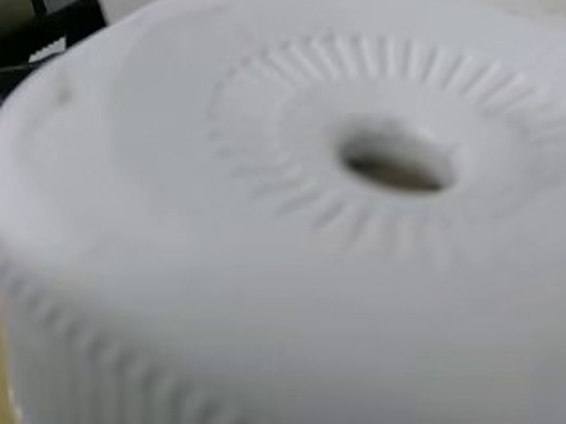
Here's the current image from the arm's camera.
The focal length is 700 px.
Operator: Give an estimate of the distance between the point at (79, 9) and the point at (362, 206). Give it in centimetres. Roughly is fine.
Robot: Around 9 centimetres.
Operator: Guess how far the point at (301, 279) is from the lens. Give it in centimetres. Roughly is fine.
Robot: Around 7 centimetres.
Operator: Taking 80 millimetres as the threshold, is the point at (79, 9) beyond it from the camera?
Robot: Yep.
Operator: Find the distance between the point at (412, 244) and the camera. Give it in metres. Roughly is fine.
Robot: Around 0.08 metres.
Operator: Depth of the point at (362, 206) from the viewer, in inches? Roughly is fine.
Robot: Around 3 inches.
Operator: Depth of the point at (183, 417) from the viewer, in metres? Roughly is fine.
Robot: Around 0.06 metres.
